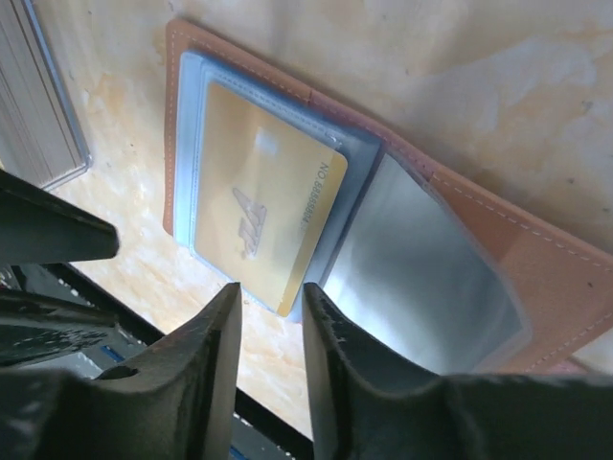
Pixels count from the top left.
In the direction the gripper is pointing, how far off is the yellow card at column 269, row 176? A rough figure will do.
25 mm
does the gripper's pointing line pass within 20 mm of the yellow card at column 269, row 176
no
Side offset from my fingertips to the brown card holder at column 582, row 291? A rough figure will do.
right: 85 mm
